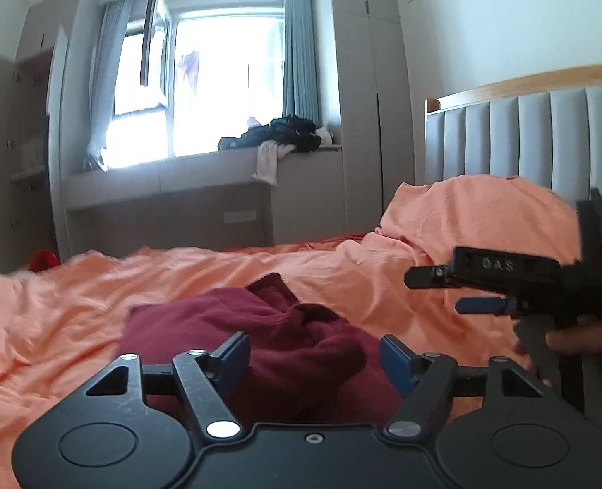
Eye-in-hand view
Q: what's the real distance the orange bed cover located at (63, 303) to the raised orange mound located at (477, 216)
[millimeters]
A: 890
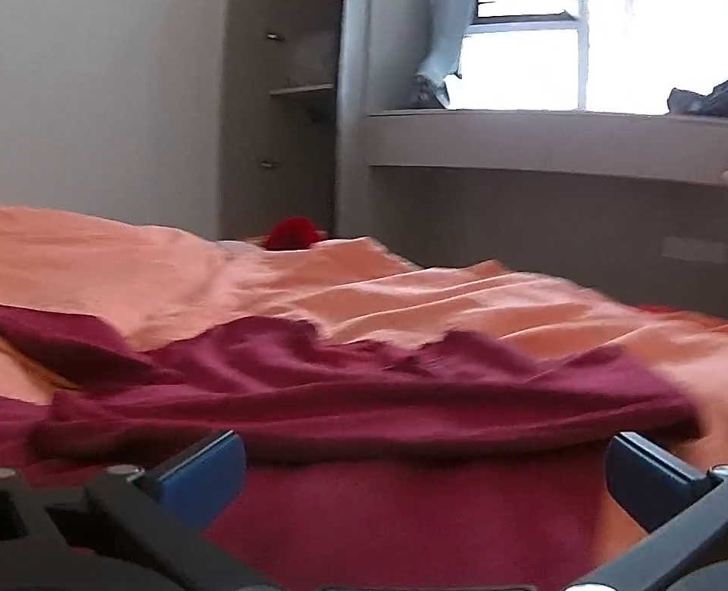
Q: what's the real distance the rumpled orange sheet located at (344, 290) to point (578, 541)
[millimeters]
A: 491
